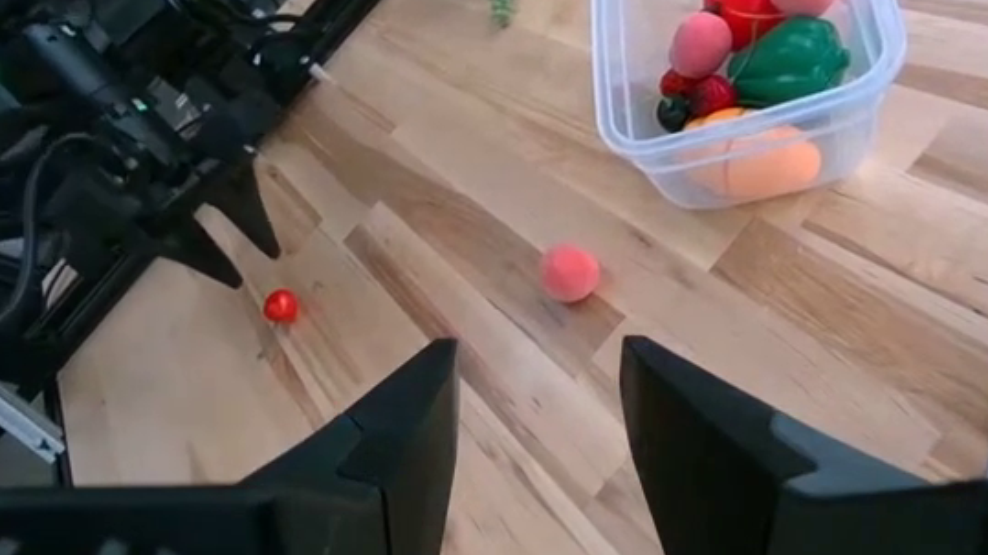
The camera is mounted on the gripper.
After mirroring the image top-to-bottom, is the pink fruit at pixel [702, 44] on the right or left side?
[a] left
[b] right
[b]
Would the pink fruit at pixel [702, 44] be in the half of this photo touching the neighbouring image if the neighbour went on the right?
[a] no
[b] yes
[b]
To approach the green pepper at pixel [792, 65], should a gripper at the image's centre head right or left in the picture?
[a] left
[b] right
[b]
